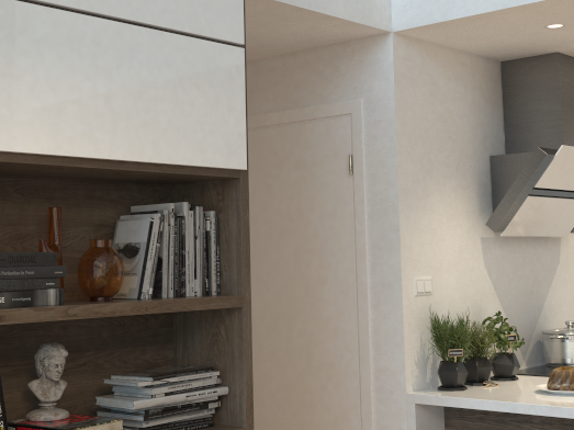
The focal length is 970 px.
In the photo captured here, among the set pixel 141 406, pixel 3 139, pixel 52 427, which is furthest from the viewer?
pixel 141 406

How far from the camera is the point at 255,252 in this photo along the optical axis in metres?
4.75

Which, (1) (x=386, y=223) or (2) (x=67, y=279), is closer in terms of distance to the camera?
(2) (x=67, y=279)

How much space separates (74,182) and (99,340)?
482 millimetres

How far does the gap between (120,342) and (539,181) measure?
7.84 ft

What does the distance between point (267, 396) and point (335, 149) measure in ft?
4.01

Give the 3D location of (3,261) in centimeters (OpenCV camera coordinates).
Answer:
(-70, 12, 241)

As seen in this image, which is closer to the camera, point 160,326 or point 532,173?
point 160,326

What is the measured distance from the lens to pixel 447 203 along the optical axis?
4499mm

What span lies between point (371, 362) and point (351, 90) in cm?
121

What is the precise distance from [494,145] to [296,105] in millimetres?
1037

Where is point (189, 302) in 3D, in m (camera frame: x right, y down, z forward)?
(-0.28, 0.25, 2.81)

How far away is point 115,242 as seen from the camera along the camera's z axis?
9.57ft

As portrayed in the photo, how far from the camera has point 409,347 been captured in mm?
4208

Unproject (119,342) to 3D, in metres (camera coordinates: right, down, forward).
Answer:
(-0.51, 0.39, 3.00)

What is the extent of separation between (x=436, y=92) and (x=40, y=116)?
2.46 m

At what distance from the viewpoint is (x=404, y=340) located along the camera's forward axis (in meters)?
4.18

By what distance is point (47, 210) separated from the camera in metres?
2.82

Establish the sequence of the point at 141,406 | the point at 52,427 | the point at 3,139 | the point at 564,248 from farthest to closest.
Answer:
1. the point at 564,248
2. the point at 141,406
3. the point at 52,427
4. the point at 3,139

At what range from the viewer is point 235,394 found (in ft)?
9.80

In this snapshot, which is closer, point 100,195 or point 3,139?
point 3,139

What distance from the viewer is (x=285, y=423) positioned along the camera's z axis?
4602 millimetres

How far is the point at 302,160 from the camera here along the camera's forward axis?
4562mm
